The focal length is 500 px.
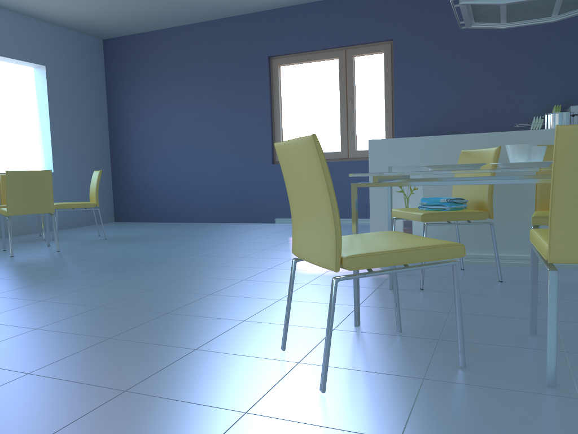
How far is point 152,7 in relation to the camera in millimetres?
5612

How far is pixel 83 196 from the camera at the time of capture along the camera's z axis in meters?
6.53

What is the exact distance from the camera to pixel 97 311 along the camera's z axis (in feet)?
7.52

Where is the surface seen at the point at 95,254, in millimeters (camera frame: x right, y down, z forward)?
(-1568, 304, 4048)

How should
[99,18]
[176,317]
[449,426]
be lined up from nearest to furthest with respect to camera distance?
[449,426] → [176,317] → [99,18]

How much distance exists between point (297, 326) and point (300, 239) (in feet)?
1.80

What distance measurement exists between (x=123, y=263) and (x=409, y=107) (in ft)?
11.0

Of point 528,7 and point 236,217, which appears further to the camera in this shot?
point 236,217

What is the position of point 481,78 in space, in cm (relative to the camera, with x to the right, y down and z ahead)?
(192, -138, 500)

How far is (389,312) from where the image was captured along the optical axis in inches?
83.5

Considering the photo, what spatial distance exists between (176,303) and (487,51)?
412 centimetres

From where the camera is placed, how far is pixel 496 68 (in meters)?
4.93

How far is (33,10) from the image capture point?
18.3 feet

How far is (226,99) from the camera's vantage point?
6158 millimetres

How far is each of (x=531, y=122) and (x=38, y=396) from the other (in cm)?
482

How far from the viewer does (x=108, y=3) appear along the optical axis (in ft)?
17.8

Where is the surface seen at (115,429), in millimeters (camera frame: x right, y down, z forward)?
(-419, 512, 1209)

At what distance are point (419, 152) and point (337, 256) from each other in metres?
2.01

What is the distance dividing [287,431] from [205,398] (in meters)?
0.29

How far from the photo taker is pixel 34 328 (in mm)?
2061

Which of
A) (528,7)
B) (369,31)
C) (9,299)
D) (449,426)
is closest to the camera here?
(449,426)

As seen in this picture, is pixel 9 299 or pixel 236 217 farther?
pixel 236 217
